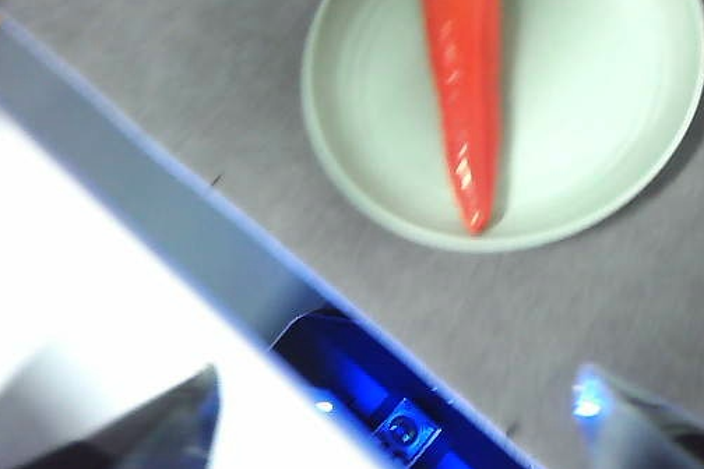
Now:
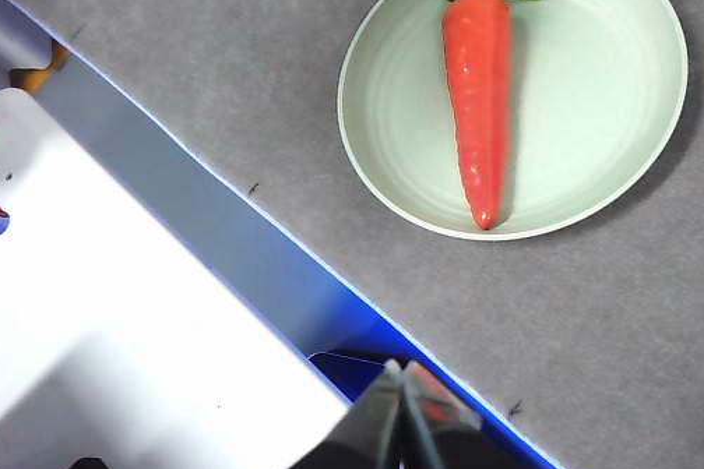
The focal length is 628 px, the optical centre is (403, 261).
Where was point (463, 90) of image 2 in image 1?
[447, 74]
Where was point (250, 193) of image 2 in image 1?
[213, 185]
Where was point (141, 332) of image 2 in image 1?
[97, 349]
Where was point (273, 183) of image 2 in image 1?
[237, 174]
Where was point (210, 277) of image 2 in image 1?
[170, 285]
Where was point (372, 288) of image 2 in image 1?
[352, 297]
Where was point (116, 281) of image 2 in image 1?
[66, 290]
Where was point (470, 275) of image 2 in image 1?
[461, 282]
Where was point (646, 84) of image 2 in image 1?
[657, 62]
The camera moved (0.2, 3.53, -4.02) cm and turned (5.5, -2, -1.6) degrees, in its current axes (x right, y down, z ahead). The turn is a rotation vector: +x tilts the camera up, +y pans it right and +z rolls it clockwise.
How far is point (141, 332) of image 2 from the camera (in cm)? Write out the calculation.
Same point in image 1: (97, 349)
Lens distortion: small
With the camera's turn undone = (97, 349) rotated by (-5.5, 2, 1.6) degrees = (115, 401)
Parallax in y = 401 − 332 = 69 px
Pixels from centre = 401 − 261 = 140 px
Depth = (focal length × move down − pixels from centre × move ahead) / parallax = (628 × 3.53 − 140 × (-4.02)) / 69 = (2216.84 − (-562.8)) / 69 = 2779.64 / 69 = 40.3 cm
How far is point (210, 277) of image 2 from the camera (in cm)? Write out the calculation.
Same point in image 1: (170, 285)
Lens distortion: small
With the camera's turn undone = (170, 285) rotated by (-5.5, 2, 1.6) degrees = (192, 339)
Parallax in y = 339 − 277 = 62 px
Pixels from centre = 339 − 261 = 78 px
Depth = (focal length × move down − pixels from centre × move ahead) / parallax = (628 × 3.53 − 78 × (-4.02)) / 62 = (2216.84 − (-313.56)) / 62 = 2530.4 / 62 = 40.8 cm
